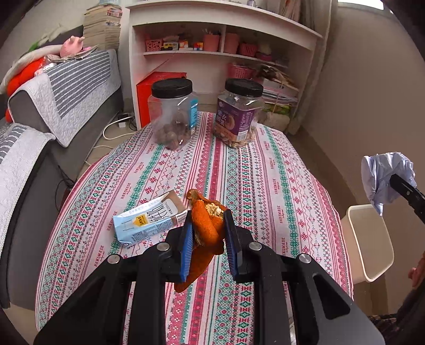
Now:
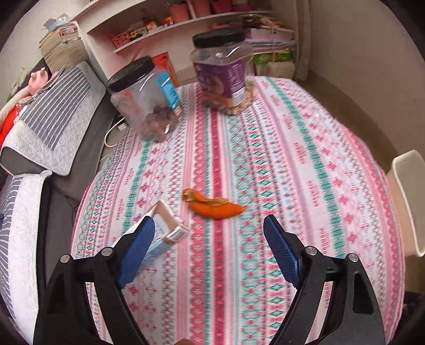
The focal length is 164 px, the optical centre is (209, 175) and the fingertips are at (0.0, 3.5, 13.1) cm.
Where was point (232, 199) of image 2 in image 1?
[222, 205]
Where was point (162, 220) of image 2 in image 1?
[173, 204]
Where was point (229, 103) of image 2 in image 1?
[233, 138]
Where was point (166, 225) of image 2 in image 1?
[176, 208]
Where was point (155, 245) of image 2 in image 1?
[163, 220]
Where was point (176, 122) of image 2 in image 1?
[188, 139]
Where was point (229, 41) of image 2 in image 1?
[251, 94]
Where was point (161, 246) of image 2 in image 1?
[167, 222]
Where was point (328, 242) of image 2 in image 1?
[287, 248]
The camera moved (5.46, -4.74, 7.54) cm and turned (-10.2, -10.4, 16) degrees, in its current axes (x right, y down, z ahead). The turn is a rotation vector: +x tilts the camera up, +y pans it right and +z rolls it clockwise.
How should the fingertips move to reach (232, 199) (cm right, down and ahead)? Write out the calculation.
In image 1: (222, 205)
Lens distortion: small
With the camera's turn undone = (222, 205) rotated by (10.2, 10.4, -16) degrees = (256, 167)
Disparity in y = 167 - 199 = -32 px
Pixels from centre = 167 - 175 = -8 px
Depth = (focal length × move down - pixels from centre × move ahead) / disparity = (164 × (-4.74) - (-8) × 7.54) / (-32) = (-777.36 - (-60.32)) / (-32) = -717.04 / (-32) = 22.4 cm
Right of the camera ≈ 3.3 cm
Down from the camera ≈ 3.4 cm
Offset = (right, down, depth) - fingertips = (3.3, 3.4, 22.4) - (0.0, 3.5, 13.1) = (3.3, -0.1, 9.3) cm
Between the fingers? no
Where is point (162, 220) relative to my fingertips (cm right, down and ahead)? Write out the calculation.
In image 1: (173, 204)
Lens distortion: small
With the camera's turn undone = (173, 204) rotated by (10.2, 10.4, -16) degrees = (208, 179)
Disparity in x = 208 - 162 = 46 px
Pixels from centre = 208 - 209 = -1 px
Depth = (focal length × move right - pixels from centre × move ahead) / disparity = (164 × 5.46 - (-1) × 7.54) / 46 = (895.44 - (-7.54)) / 46 = 902.98 / 46 = 19.6 cm
Right of the camera ≈ -5.9 cm
Down from the camera ≈ 5.7 cm
Offset = (right, down, depth) - fingertips = (-5.9, 5.7, 19.6) - (0.0, 3.5, 13.1) = (-5.9, 2.2, 6.5) cm
Between the fingers? no
